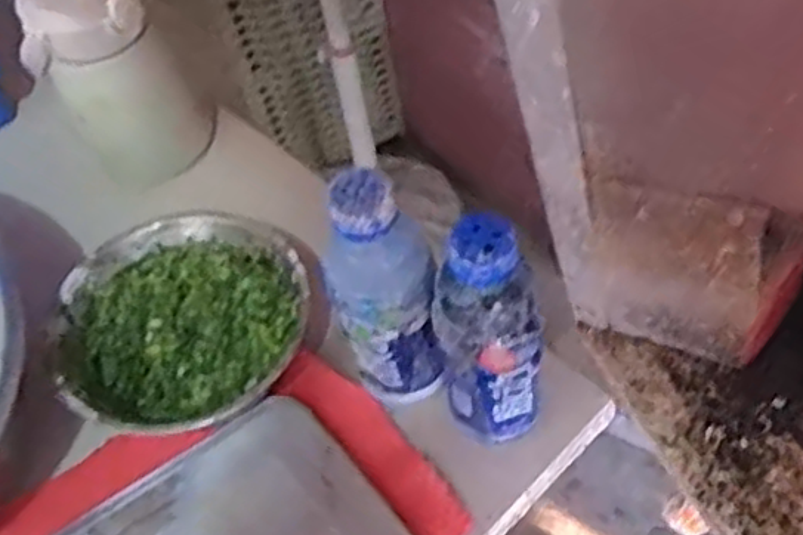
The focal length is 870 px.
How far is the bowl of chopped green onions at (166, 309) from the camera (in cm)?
67.1
